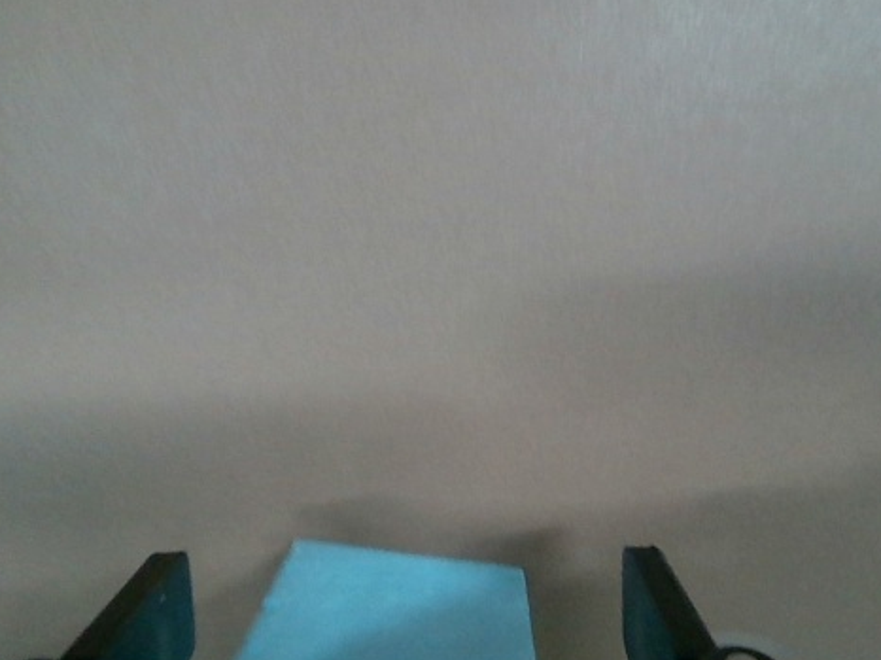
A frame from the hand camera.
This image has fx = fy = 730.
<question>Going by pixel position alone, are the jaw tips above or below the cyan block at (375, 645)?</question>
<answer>Above</answer>
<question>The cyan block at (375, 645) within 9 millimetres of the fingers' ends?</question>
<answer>No</answer>
